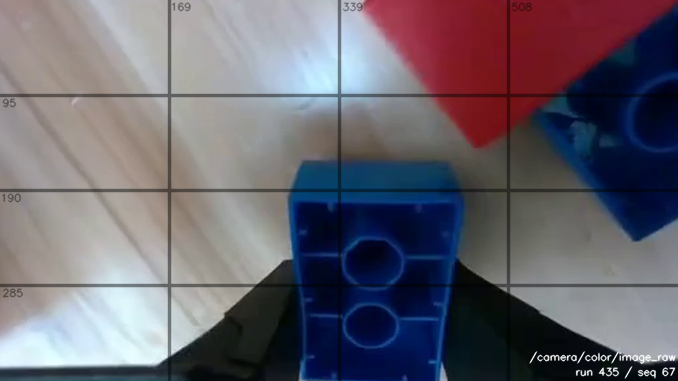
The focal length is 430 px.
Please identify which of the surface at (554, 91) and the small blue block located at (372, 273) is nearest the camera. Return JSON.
{"answer": "surface at (554, 91)"}
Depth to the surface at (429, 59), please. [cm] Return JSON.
{"answer_cm": 6.5}
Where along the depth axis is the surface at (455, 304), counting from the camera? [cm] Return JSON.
{"answer_cm": 8.5}
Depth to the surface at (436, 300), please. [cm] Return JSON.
{"answer_cm": 9.1}
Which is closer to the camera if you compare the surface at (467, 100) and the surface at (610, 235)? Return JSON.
{"answer": "surface at (467, 100)"}
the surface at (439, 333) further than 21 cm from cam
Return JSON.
{"answer": false}
